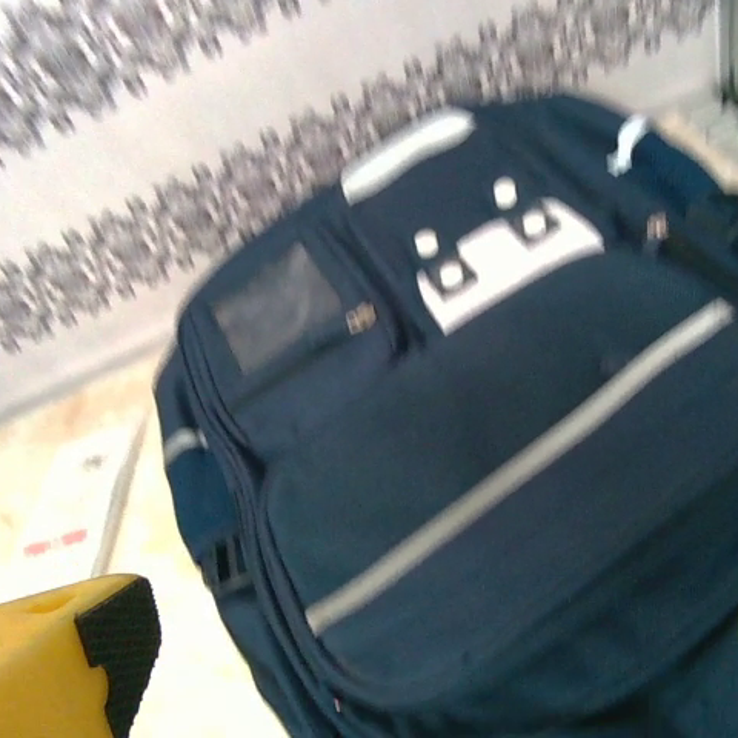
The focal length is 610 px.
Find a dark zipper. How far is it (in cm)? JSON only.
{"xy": [357, 322], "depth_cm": 36.6}
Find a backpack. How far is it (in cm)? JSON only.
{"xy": [506, 406], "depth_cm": 28.2}
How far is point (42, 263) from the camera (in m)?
0.48
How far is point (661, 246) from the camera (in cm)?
32.4
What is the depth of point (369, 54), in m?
0.43
